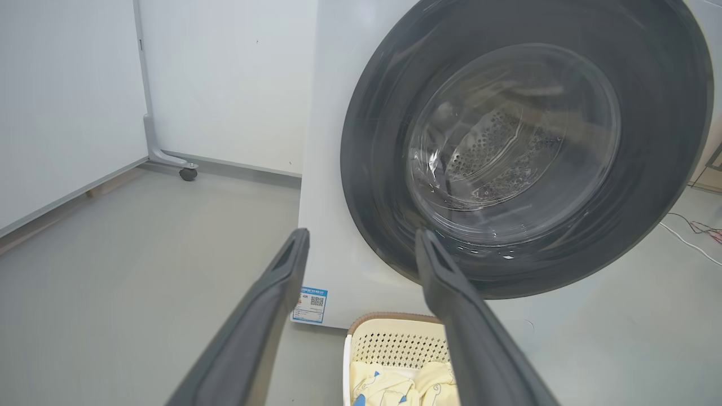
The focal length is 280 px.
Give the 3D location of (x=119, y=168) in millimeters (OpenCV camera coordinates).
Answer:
(-818, -99, 925)

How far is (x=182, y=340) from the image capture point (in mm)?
534

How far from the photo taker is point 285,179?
1132 mm

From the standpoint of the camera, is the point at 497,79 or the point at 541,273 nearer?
the point at 497,79

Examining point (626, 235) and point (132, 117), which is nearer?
point (626, 235)

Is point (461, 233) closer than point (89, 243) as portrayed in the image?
Yes

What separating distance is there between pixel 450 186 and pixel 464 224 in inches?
3.00

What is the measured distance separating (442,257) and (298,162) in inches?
40.23

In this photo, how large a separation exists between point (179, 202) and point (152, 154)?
0.274 m

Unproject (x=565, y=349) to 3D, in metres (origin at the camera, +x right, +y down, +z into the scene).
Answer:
(0.516, 0.381, 0.665)

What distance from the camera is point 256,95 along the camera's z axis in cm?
95.4

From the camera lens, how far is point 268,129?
39.98 inches

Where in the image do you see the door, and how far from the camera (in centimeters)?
(366, 169), 38.4 centimeters

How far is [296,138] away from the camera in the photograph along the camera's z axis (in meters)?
1.022

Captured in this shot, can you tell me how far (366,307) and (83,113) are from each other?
94.2 centimetres

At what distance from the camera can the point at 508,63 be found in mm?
342

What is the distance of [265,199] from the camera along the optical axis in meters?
1.034

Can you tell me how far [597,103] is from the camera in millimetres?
347
